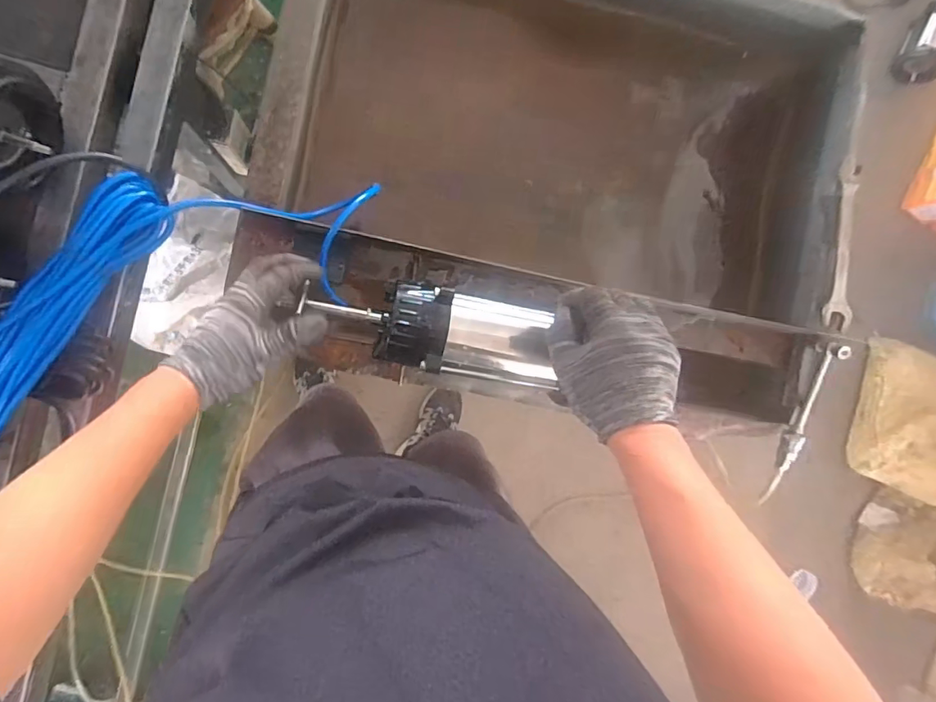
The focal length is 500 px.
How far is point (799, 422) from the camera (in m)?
0.638
